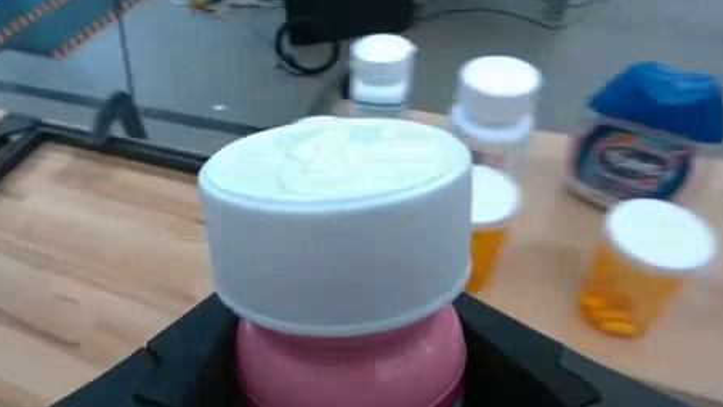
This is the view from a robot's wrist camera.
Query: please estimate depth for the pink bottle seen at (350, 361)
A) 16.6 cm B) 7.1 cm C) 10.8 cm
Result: B
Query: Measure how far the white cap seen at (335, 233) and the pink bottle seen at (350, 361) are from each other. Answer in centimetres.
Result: 2.0 cm
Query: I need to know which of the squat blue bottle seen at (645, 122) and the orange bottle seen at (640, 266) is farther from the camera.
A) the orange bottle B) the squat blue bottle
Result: B
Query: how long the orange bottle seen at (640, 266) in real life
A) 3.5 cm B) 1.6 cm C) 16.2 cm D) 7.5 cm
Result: D
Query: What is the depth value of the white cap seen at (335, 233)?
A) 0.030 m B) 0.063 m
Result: B
